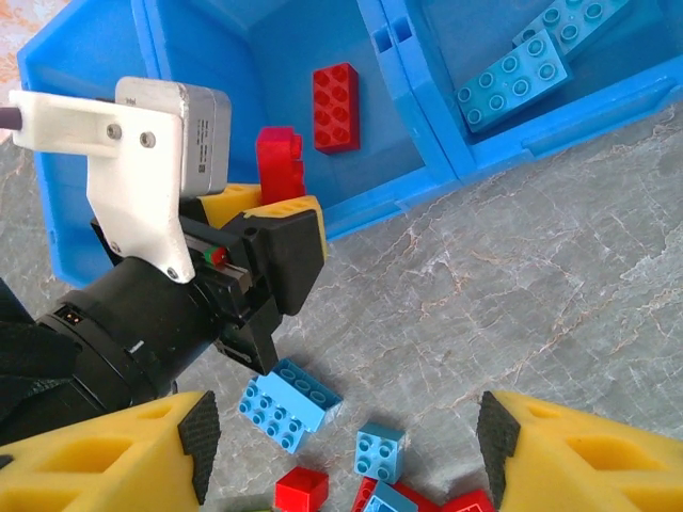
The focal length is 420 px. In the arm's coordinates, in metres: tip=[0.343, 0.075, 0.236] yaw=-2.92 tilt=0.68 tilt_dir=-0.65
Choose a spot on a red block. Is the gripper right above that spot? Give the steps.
Red block: pixel (335, 84)
Going straight down, the gripper lands at: (493, 317)
Offset right in the picture ~ -0.110 m
Offset up in the picture ~ 0.179 m
Picture right, in the arm's axes = (cos(yaw), sin(yaw)) = (cos(-2.92), sin(-2.92)) = (-0.976, -0.220)
Picture up, in the arm's axes = (-sin(yaw), cos(yaw)) = (0.220, -0.976)
Move = offset right * picture right + offset up * picture up = -0.110 * (-0.976, -0.220) + 0.179 * (0.220, -0.976) = (0.147, -0.151) m
Goal = tip + move = (0.343, 0.075) + (0.147, -0.151) = (0.490, -0.076) m
Distance to move = sqrt(0.147**2 + (-0.151)**2) = 0.211 m
Lined up (within 0.02 m)? 0.211 >= 0.02, so no
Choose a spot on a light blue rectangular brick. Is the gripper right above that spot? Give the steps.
Light blue rectangular brick: pixel (288, 384)
Going straight down, the gripper lands at: (493, 317)
Offset right in the picture ~ -0.148 m
Offset up in the picture ~ -0.056 m
Picture right, in the arm's axes = (cos(yaw), sin(yaw)) = (cos(-2.92), sin(-2.92)) = (-0.976, -0.220)
Picture up, in the arm's axes = (-sin(yaw), cos(yaw)) = (0.220, -0.976)
Move = offset right * picture right + offset up * picture up = -0.148 * (-0.976, -0.220) + (-0.056) * (0.220, -0.976) = (0.132, 0.087) m
Goal = tip + move = (0.343, 0.075) + (0.132, 0.087) = (0.475, 0.162) m
Distance to move = sqrt(0.132**2 + 0.087**2) = 0.158 m
Lined up (within 0.02 m)? 0.158 >= 0.02, so no
